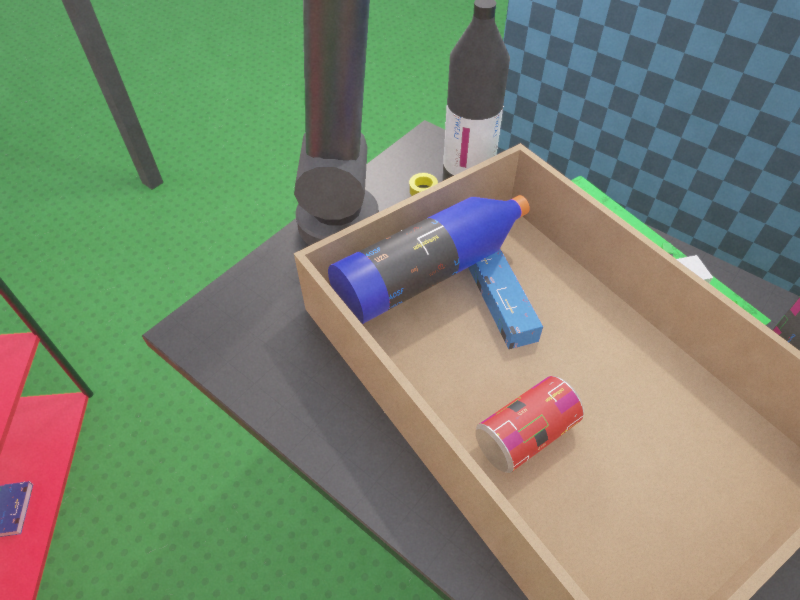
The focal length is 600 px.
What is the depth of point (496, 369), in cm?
82.0
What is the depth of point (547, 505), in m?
0.704
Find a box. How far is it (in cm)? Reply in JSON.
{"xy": [506, 301], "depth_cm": 84.6}
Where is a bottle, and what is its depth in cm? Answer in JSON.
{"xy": [423, 255], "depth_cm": 79.0}
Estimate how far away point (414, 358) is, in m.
0.832
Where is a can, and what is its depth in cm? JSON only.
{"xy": [529, 423], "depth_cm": 69.9}
